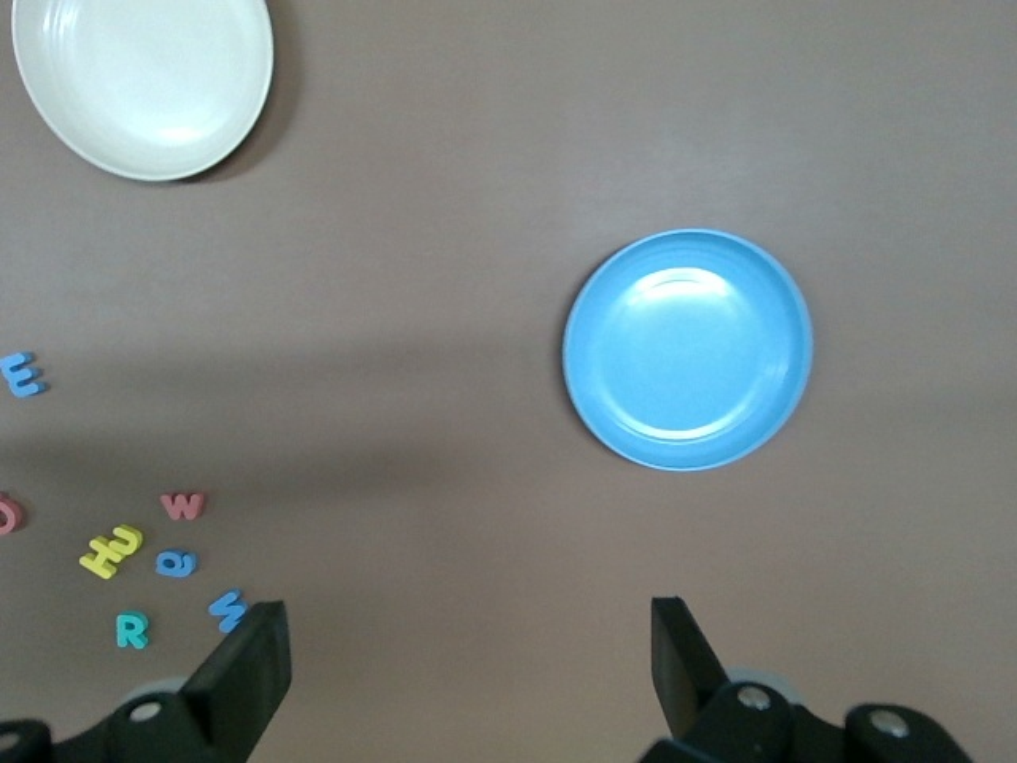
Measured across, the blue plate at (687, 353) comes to 0.199 m.
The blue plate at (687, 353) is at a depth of 0.513 m.
